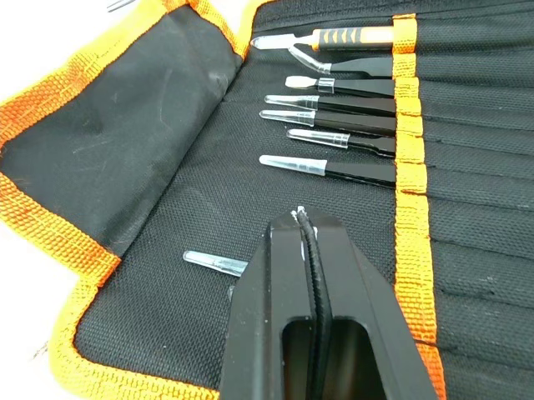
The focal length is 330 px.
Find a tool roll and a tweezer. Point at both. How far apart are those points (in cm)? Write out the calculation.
Tool roll: at (132, 149), depth ≈ 11.7 cm
Tweezer: at (362, 124), depth ≈ 13.4 cm
Offset across the image ≈ 8.8 cm
Depth offset = 13.4 - 11.7 = 1.7 cm
Distance = √(offset across the image² + depth offset²) = √(8.8² + 1.7²) = 9.0 cm
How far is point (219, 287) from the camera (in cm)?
9.7
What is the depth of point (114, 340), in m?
0.09
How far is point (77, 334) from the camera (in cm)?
8.8
